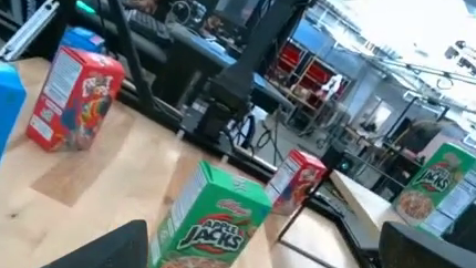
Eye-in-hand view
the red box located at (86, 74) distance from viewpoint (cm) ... 40.4
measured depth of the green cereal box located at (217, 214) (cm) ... 32.1
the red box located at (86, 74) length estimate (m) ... 0.125
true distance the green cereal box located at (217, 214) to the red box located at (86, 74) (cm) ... 22.8
